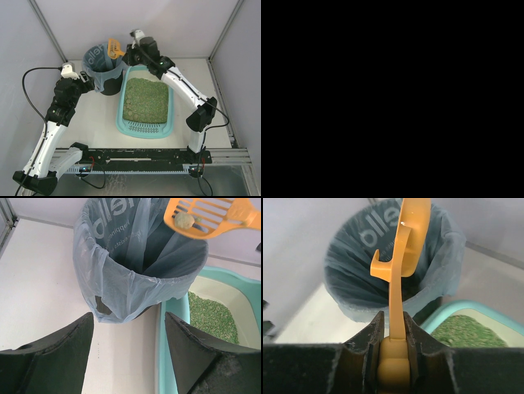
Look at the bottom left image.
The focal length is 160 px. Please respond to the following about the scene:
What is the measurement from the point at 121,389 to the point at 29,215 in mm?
654

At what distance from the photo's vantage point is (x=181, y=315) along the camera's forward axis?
0.36 meters

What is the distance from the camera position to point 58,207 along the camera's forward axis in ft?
1.82

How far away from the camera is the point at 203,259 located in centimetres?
28.7

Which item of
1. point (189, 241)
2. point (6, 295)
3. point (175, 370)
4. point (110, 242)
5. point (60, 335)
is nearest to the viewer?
point (60, 335)

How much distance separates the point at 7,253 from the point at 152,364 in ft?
1.80

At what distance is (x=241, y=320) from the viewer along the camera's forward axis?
55.8cm

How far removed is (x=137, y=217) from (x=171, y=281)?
20.6 cm

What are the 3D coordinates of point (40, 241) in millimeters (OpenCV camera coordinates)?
(-307, -186, 546)

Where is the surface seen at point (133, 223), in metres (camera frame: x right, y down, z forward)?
(0.008, -0.170, 0.379)

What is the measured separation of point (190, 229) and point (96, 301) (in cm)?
20.8

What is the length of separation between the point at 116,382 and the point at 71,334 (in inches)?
14.51

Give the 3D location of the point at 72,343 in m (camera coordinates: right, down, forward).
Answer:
(-0.034, 0.028, 0.095)

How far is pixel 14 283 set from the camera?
0.46m

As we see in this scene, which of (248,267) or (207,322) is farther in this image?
(248,267)

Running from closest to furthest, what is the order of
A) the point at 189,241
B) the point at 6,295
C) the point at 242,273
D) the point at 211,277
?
the point at 189,241, the point at 6,295, the point at 211,277, the point at 242,273

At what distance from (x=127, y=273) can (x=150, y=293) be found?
49 mm

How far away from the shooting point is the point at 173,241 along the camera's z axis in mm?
370

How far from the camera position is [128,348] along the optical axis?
45.2 centimetres

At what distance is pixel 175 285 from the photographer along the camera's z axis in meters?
0.25

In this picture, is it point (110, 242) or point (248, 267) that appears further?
point (248, 267)

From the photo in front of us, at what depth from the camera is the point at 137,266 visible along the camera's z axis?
0.45m

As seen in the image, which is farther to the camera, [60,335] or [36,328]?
[36,328]
